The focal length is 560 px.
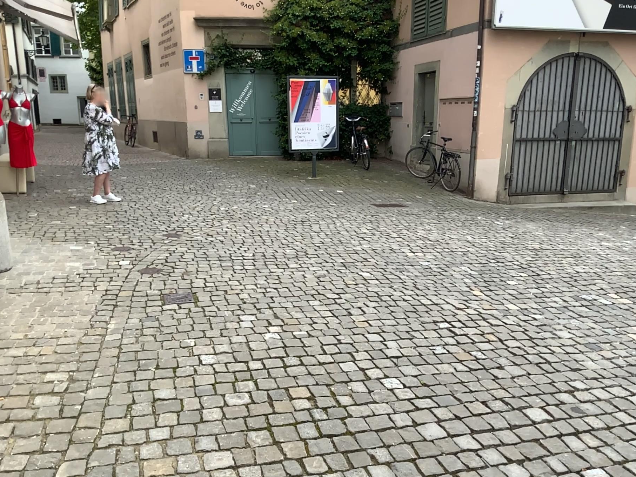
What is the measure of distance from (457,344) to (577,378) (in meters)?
0.70

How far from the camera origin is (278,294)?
13.9 ft

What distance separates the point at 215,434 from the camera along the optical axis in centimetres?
238

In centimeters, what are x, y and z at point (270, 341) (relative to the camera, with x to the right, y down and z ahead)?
(-29, 62, 335)

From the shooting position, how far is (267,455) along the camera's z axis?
7.44ft

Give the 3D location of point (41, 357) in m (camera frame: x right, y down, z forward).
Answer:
(-1.49, 0.64, 2.98)

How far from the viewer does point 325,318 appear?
12.5 ft

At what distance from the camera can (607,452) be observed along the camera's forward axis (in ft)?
8.04

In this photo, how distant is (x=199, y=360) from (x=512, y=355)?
6.14 ft

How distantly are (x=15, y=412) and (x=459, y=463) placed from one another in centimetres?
193

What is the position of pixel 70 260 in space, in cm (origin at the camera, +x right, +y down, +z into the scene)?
(-216, 19, 484)

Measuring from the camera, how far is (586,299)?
4687mm

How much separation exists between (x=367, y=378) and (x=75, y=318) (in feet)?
6.32

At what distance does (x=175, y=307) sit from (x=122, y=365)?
2.97ft

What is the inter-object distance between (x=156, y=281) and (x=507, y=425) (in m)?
2.84

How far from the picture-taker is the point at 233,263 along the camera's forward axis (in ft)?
16.3

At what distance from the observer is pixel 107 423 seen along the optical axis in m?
2.41

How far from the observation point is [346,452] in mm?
2323
